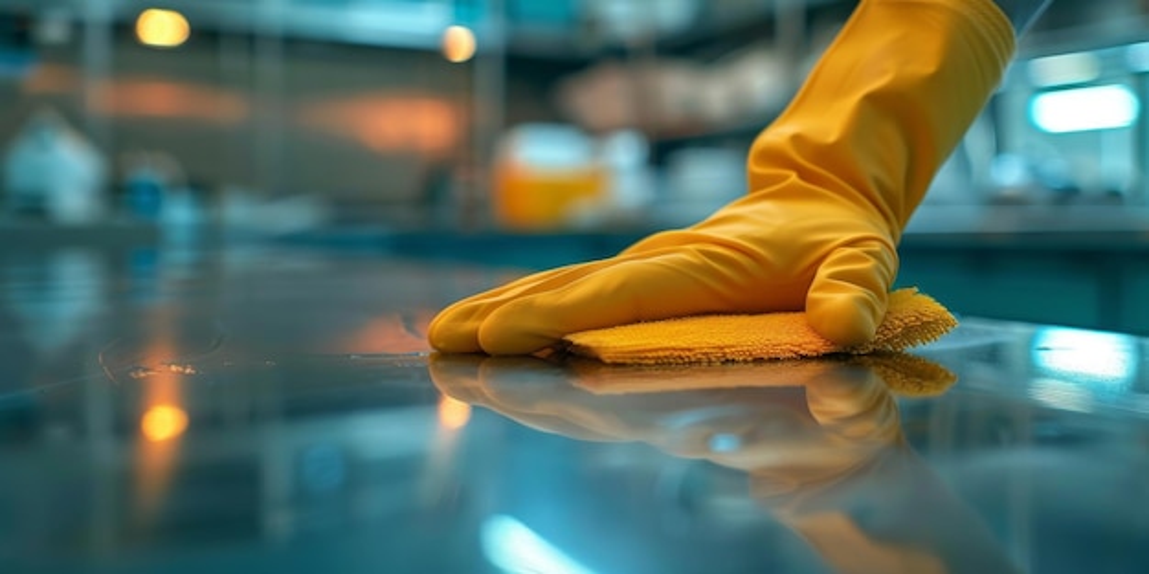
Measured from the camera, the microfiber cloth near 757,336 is 66.1 centimeters away.
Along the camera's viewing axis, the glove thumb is 64.2 centimeters out.
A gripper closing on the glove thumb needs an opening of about 3.3 centimeters.
